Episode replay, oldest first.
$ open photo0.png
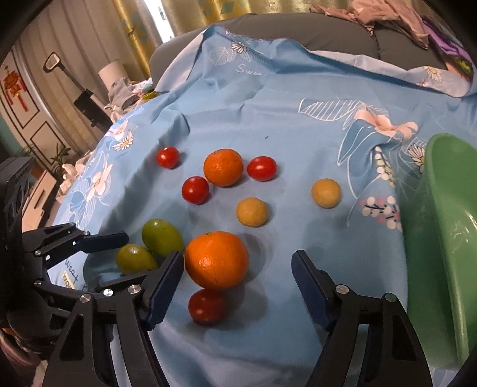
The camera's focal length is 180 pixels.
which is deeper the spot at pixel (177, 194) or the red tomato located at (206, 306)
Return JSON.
{"result": "spot at pixel (177, 194)"}
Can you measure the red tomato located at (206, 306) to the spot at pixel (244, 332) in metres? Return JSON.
{"result_m": 0.032}
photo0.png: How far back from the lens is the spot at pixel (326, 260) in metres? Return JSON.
{"result_m": 0.124}
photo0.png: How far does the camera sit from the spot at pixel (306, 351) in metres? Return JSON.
{"result_m": 0.074}
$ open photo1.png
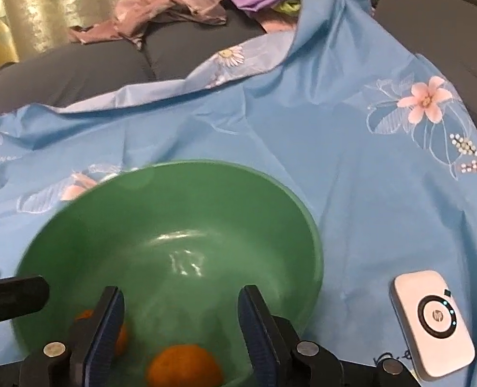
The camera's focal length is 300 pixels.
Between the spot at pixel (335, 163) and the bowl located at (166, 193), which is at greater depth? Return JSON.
{"result": "spot at pixel (335, 163)"}
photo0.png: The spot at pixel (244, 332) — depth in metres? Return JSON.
{"result_m": 0.100}
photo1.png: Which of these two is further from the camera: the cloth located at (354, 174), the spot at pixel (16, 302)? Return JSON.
{"result": "cloth located at (354, 174)"}
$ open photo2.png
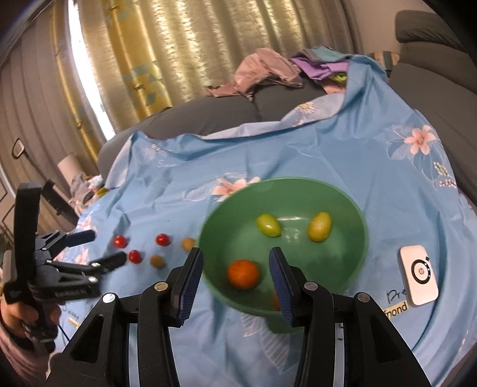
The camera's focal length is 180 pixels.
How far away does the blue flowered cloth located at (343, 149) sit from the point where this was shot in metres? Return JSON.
{"result_m": 0.445}
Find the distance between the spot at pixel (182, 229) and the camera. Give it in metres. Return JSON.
{"result_m": 0.367}
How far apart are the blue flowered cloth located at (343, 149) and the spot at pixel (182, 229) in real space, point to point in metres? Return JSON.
{"result_m": 0.471}
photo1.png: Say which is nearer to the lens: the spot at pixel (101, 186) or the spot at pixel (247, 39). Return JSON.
{"result": "spot at pixel (101, 186)"}
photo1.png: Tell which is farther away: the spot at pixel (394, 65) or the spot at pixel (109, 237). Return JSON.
{"result": "spot at pixel (394, 65)"}
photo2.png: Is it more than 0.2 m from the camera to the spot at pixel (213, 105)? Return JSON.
{"result": true}
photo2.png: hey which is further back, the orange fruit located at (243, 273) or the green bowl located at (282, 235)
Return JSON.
{"result": "green bowl"}
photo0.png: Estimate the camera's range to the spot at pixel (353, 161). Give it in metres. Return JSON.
{"result_m": 0.158}
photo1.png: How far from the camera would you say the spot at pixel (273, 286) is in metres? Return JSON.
{"result_m": 0.222}
